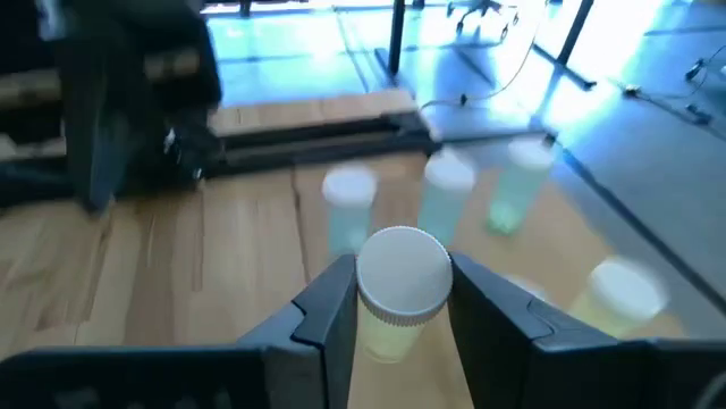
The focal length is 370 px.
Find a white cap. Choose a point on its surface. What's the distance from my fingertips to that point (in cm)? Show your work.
Where the fingertips would meet: at (406, 267), depth ≈ 10.9 cm
White cap: at (404, 261), depth ≈ 10.0 cm
Ahead = object depth − fingertip depth = 10.0 − 10.9 = -0.9 cm
Right of the fingertips ≈ -0.1 cm
Down from the fingertips ≈ -0.3 cm
Total distance = √(ahead² + right² + down²) = √((-0.9)² + (-0.1)² + (-0.3)²) = 1.0 cm
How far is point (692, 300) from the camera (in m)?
1.403
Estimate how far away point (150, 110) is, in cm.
19.2
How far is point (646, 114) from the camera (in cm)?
240.0
